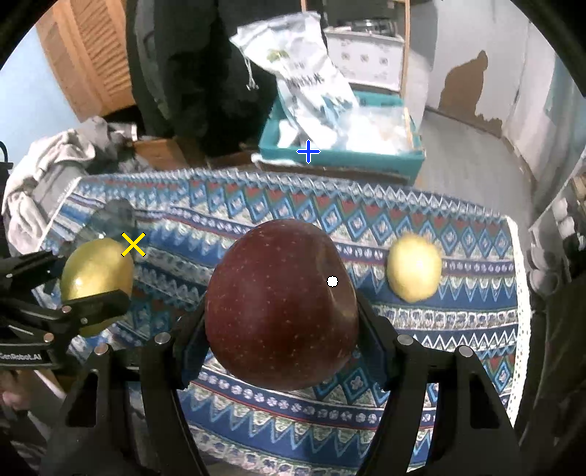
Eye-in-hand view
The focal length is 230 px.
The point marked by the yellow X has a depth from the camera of 0.325 meters.
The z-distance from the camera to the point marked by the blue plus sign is 0.421 meters.
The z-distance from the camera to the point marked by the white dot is 0.083 meters.
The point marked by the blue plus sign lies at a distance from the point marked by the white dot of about 0.386 meters.
